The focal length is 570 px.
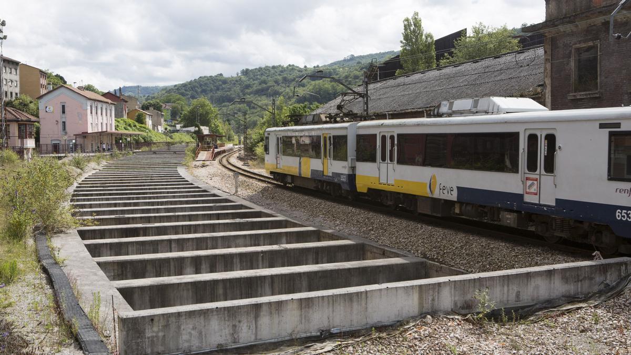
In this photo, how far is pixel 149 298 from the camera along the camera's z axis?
9.43m

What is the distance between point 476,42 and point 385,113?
36.4 m

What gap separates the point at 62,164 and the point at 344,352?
28.0 metres

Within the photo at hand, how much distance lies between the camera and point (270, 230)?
15.2 m

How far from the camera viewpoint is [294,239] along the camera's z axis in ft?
49.3

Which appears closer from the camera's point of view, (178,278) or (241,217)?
(178,278)

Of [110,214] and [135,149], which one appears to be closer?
[110,214]

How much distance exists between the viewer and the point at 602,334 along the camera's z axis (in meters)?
7.64

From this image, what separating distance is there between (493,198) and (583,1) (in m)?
11.9

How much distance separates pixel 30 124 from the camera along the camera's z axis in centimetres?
5922

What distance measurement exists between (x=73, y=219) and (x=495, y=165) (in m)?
11.0

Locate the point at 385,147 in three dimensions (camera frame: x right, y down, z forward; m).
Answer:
(2.16, -0.92, 17.56)

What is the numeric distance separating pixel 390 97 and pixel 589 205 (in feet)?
92.2

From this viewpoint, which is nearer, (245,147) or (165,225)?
(165,225)

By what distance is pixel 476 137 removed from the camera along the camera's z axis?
539 inches

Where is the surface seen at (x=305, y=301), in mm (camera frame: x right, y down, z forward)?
(-135, 1631, 7496)

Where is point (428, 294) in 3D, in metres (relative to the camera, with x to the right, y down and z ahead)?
(1.61, 1.67, 8.16)

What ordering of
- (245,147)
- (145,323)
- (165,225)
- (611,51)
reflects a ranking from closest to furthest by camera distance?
(145,323)
(165,225)
(611,51)
(245,147)

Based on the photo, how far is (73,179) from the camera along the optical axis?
2773 centimetres

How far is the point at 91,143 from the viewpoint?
71062 mm

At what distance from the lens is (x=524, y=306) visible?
8820 mm

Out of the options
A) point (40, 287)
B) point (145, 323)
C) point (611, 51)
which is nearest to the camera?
point (145, 323)

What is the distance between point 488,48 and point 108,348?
65275 mm
